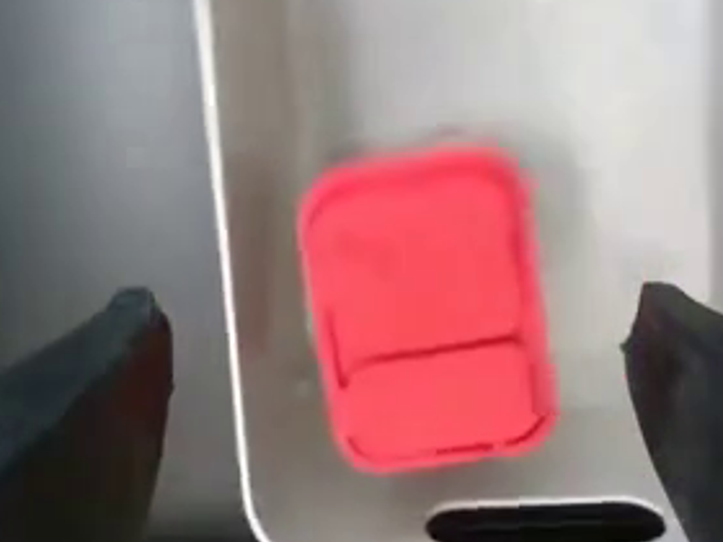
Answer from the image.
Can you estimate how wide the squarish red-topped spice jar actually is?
0.047 meters.
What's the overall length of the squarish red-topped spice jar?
0.066 meters.
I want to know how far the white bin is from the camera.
0.240 meters.
